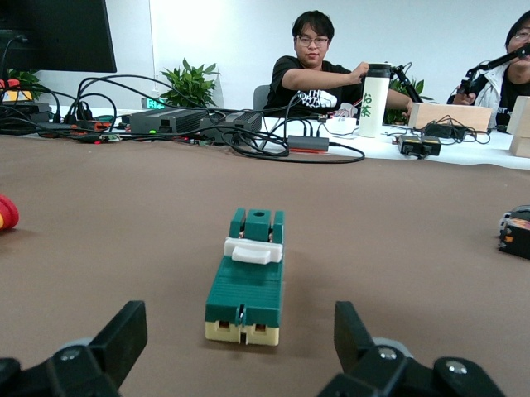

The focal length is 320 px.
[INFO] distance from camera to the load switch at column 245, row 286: 8 inches
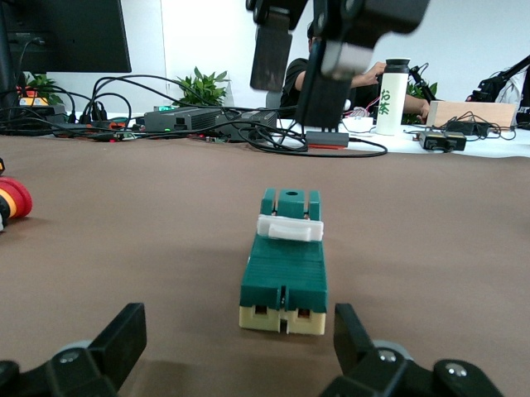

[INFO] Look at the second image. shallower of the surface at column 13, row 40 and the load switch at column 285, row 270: The load switch at column 285, row 270
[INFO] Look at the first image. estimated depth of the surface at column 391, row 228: 14 inches
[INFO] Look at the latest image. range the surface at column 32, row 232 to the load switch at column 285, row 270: 9 inches
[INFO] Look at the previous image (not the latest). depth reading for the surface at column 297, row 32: 62 inches
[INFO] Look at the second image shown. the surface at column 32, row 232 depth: 11 inches
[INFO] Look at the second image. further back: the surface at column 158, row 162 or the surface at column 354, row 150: The surface at column 354, row 150
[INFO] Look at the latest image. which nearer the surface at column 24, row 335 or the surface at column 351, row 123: The surface at column 24, row 335
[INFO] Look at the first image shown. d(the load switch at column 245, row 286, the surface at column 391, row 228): 9 inches
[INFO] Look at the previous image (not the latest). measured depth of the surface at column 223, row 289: 8 inches
